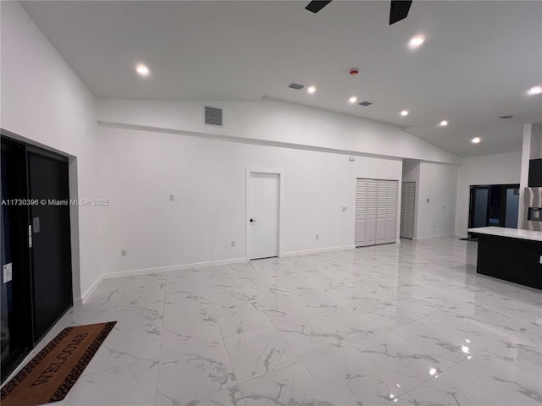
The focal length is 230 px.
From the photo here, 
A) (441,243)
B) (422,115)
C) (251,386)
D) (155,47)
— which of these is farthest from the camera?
(441,243)

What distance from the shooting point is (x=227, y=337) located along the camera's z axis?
244cm

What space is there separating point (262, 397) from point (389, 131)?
6.98 metres

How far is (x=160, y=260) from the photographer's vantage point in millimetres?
4363

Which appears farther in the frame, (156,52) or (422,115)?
(422,115)

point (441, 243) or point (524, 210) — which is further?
point (441, 243)

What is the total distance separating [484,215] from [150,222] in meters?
10.5

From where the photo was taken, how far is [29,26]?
2049 mm

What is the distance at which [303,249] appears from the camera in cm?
576

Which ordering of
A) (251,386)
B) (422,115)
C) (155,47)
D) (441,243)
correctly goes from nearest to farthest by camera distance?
(251,386) < (155,47) < (422,115) < (441,243)

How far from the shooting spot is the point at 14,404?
1.66 metres

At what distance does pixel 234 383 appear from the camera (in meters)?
1.85

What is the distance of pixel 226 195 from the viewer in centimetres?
482

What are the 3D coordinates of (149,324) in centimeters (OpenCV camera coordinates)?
(-141, 141, 268)

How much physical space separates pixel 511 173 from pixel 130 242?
10839 mm

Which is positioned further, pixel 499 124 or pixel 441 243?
pixel 441 243

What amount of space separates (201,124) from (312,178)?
9.44ft

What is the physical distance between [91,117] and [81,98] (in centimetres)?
42

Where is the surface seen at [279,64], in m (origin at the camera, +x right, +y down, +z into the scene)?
(0.11, -1.97, 3.30)

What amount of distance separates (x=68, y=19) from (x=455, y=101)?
6084mm

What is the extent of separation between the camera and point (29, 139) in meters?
2.07

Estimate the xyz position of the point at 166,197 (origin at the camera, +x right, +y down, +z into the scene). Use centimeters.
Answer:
(-196, -10, 434)

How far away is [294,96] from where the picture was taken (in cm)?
478
